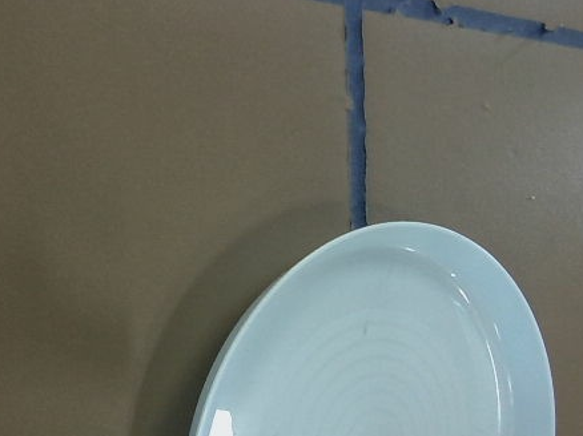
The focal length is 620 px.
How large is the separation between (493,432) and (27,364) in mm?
216

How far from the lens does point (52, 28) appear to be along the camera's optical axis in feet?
0.622

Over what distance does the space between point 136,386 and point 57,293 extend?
4.2 cm

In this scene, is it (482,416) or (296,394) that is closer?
(296,394)

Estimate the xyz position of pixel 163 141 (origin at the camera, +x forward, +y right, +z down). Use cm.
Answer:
(21.1, -4.4, -2.6)

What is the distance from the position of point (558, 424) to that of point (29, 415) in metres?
0.268

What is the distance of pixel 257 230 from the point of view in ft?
0.760

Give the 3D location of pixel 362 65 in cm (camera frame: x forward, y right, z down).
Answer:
(26.2, 2.9, -6.4)

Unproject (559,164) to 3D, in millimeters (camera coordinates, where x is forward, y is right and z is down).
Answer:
(338, 140, -28)

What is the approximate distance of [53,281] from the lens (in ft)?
0.619

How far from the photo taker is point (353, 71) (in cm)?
25.9

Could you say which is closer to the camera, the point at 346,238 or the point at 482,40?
the point at 346,238

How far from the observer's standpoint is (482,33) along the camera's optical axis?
11.99 inches

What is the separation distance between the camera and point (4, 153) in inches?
7.13

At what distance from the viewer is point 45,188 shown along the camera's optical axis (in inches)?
7.40

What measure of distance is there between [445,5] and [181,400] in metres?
0.209

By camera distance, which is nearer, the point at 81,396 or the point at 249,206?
the point at 81,396

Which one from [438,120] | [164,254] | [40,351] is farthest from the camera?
[438,120]

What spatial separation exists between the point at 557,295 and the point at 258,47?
0.209 m

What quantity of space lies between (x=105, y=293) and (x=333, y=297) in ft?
0.293

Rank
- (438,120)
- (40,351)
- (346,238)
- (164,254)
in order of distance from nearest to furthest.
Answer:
(40,351), (164,254), (346,238), (438,120)

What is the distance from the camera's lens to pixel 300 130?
244 mm

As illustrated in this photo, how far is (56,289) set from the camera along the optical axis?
18.9 centimetres
